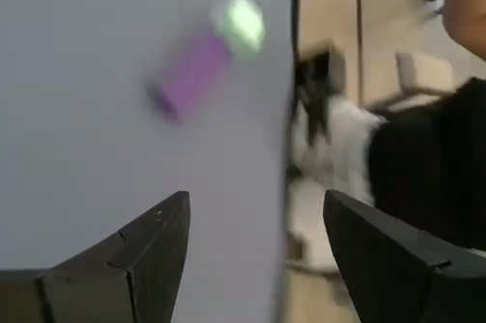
What left-right shift would put the TCP in line with the purple bar near (192,72)? 0.032 m left.
For the gripper to line up with the teal cube near (242,19), what vertical move in the gripper's own frame is needed? 0.069 m up.
To have my jaws aim straight at the purple bar near (192,72), which way in my camera view: up or down? Up.
Teleop check — nudging the hand 0.06 m forward, would it still be short of the purple bar near (192,72)? Yes.
